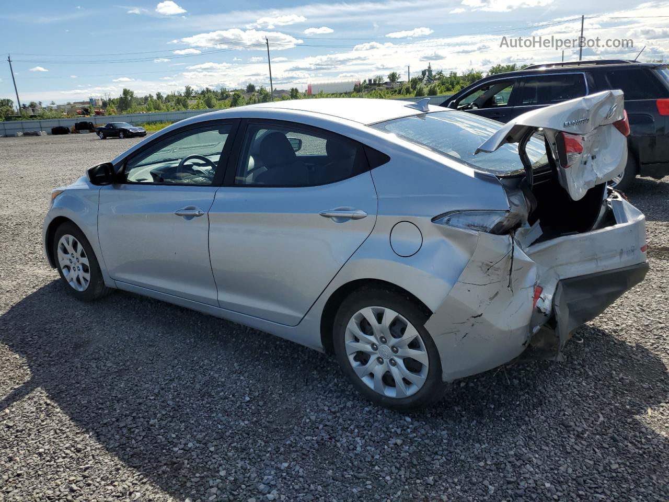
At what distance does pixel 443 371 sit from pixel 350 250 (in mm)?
803

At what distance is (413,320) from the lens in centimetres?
276

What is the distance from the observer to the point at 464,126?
3.59m

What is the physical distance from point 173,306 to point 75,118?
189 ft

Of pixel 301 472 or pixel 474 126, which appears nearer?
pixel 301 472

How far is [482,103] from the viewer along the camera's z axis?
29.3 ft

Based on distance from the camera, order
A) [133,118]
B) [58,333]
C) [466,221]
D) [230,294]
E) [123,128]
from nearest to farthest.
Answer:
[466,221] < [230,294] < [58,333] < [123,128] < [133,118]

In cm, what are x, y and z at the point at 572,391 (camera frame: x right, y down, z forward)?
(140, 83, 311)

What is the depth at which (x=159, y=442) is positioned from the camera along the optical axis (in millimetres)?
2871

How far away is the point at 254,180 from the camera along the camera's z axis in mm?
3424

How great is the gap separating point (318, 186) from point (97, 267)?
2.55m

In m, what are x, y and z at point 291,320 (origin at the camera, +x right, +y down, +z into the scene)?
(-0.27, 0.44, 3.29)

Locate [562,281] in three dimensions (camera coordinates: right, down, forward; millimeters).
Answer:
(1280, 169, 2973)

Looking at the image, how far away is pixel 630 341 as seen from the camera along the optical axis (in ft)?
11.9

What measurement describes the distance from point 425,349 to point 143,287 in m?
2.48

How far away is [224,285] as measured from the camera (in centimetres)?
358

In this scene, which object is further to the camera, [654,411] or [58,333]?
[58,333]

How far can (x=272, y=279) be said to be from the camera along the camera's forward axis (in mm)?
3289

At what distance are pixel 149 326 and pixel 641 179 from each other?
8.59m

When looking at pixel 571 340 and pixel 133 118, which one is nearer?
pixel 571 340

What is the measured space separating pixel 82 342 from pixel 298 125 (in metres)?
2.42

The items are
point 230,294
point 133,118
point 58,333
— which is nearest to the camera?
point 230,294

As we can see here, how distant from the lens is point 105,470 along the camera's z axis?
2.67 meters
